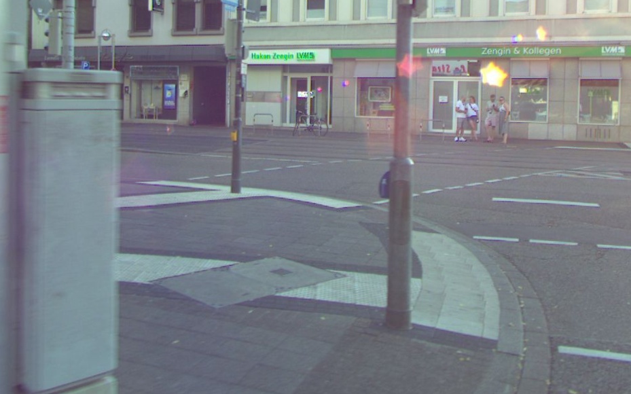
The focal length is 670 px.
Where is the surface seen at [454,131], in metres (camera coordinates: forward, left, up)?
(29.82, -5.79, 2.76)

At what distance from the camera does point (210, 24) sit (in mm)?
38008

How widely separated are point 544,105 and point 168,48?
16853mm

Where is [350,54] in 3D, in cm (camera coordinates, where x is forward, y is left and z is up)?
(3066, -151, 623)

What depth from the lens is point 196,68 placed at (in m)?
33.7

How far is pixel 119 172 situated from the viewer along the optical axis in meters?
13.4

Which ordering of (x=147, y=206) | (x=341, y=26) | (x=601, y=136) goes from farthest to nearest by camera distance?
(x=341, y=26)
(x=601, y=136)
(x=147, y=206)

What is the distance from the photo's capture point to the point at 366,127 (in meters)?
30.9

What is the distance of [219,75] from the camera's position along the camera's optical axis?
36.5 metres

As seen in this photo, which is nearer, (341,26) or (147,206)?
(147,206)

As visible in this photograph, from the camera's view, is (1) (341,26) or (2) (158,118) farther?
(2) (158,118)

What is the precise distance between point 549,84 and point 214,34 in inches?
598

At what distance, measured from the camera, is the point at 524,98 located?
28.9 meters

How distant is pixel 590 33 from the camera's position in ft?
91.4

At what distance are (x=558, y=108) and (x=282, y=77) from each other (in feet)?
38.8

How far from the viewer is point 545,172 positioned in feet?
47.0

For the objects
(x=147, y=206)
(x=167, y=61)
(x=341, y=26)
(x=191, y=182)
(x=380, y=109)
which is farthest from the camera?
(x=380, y=109)

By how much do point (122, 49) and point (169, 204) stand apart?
25.3 metres

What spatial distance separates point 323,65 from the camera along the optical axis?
33080 mm

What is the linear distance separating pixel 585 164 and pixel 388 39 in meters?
15.1

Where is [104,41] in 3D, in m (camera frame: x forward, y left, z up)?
(34.41, 11.29, 7.96)

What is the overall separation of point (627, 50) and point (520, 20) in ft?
13.1

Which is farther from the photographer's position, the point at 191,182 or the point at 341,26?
the point at 341,26
